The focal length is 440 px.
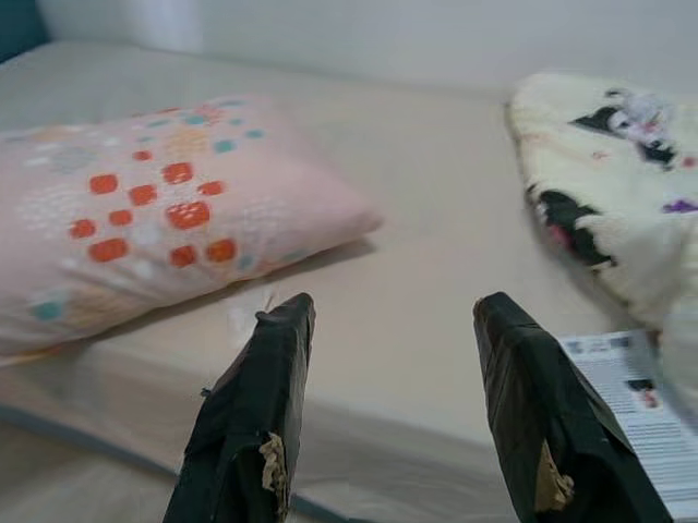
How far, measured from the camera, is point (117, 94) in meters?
0.988

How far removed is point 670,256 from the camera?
0.488 m

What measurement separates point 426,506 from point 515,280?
0.323 metres

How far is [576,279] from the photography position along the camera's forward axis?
64.6cm

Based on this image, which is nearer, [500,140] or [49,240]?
[49,240]

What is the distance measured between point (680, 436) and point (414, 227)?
0.420 metres

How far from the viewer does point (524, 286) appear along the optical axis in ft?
2.082

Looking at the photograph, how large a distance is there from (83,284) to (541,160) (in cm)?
73.7

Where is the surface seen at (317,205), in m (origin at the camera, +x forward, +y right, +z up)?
(0.575, -0.043, 0.064)

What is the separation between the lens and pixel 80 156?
0.540 meters

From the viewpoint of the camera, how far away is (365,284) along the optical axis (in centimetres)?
61.9

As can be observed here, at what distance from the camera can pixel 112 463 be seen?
0.870 metres

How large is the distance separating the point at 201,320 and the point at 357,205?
250mm

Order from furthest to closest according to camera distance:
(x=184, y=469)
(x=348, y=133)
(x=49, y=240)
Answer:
(x=348, y=133), (x=49, y=240), (x=184, y=469)

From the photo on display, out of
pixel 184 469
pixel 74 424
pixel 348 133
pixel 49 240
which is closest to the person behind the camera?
pixel 184 469

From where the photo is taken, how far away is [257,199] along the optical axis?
21.58 inches

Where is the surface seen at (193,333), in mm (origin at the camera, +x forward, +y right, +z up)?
(548, -194, -97)

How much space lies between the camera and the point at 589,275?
0.653 meters

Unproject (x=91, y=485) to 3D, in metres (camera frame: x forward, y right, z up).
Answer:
(0.844, -0.497, -0.440)

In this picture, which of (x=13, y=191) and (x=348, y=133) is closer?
(x=13, y=191)

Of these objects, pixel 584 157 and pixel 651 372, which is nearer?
pixel 651 372

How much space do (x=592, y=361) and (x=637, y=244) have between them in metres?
0.148

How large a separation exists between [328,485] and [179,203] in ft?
1.348
